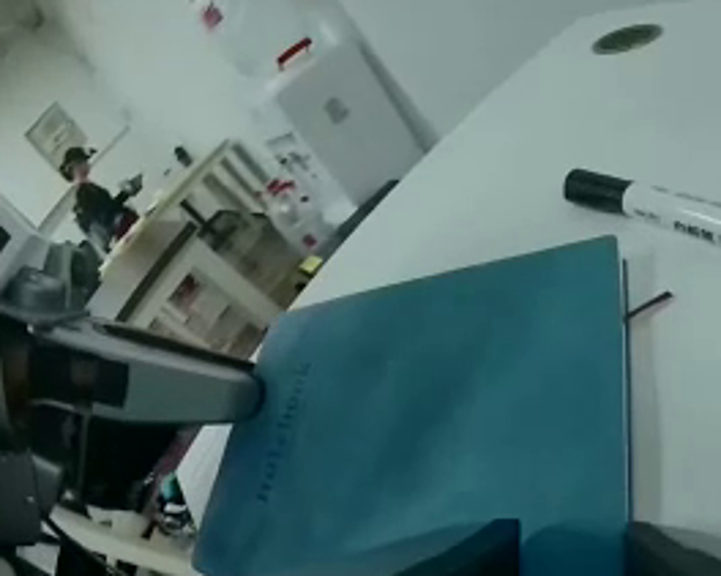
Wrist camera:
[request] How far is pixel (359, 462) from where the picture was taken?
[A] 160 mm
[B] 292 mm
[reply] [A] 160 mm
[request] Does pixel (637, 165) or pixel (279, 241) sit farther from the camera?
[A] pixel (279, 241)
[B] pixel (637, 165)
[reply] [A] pixel (279, 241)
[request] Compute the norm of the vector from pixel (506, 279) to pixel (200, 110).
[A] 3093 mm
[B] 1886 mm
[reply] [A] 3093 mm
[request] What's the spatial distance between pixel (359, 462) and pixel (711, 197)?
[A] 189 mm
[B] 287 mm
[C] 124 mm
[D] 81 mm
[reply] [A] 189 mm
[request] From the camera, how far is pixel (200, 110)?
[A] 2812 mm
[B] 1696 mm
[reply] [A] 2812 mm
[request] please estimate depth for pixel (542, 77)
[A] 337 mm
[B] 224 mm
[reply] [A] 337 mm
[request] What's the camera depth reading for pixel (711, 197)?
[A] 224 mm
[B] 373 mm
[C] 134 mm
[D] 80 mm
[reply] [C] 134 mm
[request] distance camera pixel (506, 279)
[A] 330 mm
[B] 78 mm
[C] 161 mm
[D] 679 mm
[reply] [C] 161 mm
